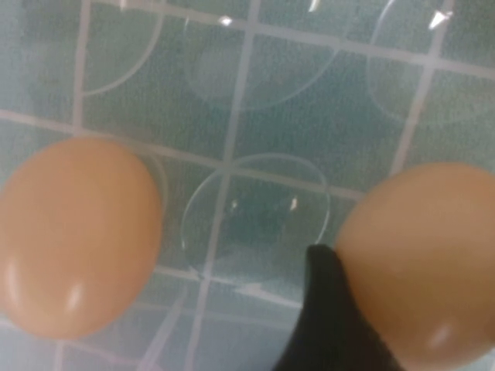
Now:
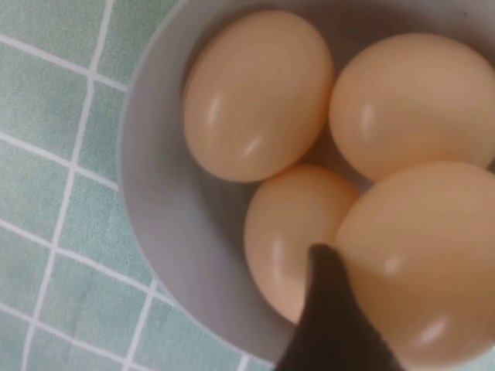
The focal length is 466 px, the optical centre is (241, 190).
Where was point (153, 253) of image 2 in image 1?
out of view
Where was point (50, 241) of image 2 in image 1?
out of view
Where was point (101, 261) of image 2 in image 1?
out of view
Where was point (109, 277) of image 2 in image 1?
out of view
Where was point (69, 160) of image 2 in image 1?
out of view
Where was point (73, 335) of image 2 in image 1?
out of view
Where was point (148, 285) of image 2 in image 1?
out of view
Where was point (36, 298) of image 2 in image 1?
out of view
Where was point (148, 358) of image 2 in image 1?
out of view
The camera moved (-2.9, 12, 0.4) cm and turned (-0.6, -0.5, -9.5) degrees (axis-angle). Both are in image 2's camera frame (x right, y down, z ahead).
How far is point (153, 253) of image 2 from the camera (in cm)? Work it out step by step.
Same point in image 1: out of view, so can't triangulate
Estimated depth ≈ 15.4 cm
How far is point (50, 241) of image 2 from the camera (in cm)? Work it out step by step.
Same point in image 1: out of view, so can't triangulate
Estimated depth ≈ 21.4 cm
